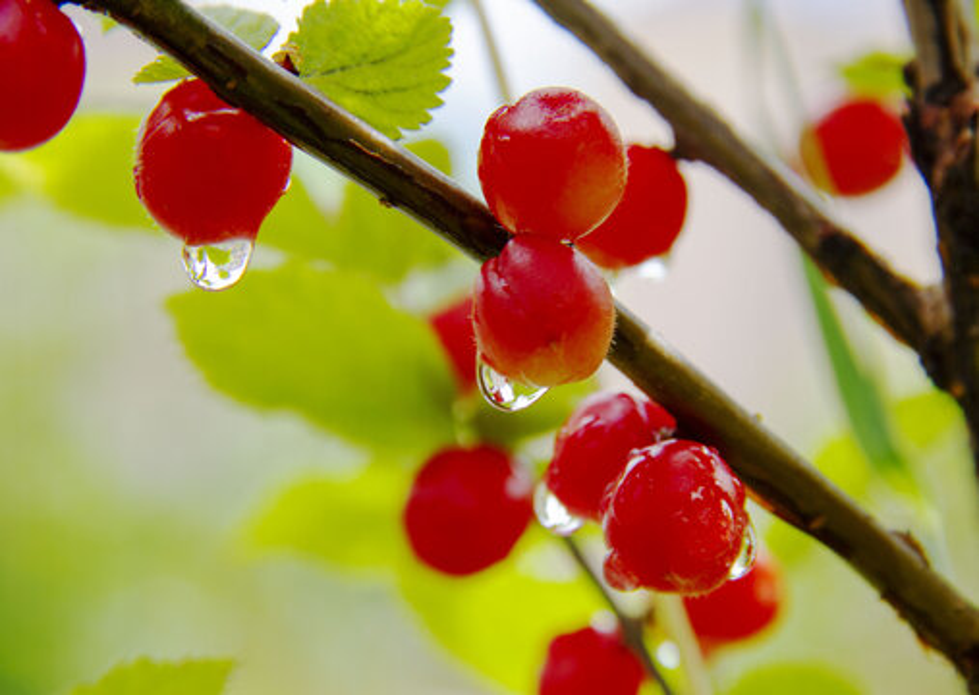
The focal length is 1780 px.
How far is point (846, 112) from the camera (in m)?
0.23
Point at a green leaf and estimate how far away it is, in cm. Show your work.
Position in the image: (323, 356)
Opposite edges: (170, 300), (450, 404)
Size in the image = sqrt((450 - 170)**2 + (404 - 300)**2) = 299 px
True size ~ 3.0 cm
Distance = focal length * true size / size in the image = 1780 * 3.0 / 299 = 17.9 cm
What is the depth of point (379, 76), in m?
0.13
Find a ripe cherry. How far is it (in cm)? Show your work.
Position in the image: (209, 166)
Opposite edges: (157, 105), (259, 226)
Size in the image = sqrt((259 - 157)**2 + (226 - 105)**2) = 158 px
True size ~ 1.2 cm
Distance = focal length * true size / size in the image = 1780 * 1.2 / 158 = 13.5 cm
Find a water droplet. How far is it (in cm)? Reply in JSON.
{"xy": [217, 263], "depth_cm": 13.5}
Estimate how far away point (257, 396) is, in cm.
17.7
